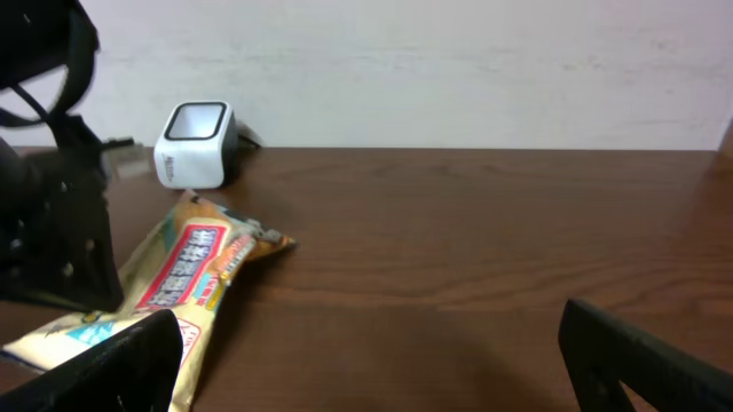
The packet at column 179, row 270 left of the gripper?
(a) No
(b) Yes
b
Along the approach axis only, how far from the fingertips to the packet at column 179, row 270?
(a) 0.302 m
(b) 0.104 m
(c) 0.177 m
c
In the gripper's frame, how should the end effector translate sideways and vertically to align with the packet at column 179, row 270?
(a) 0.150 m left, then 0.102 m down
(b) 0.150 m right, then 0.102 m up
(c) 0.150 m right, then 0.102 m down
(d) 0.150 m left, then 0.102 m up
a
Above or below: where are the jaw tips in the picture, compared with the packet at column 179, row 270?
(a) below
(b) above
a
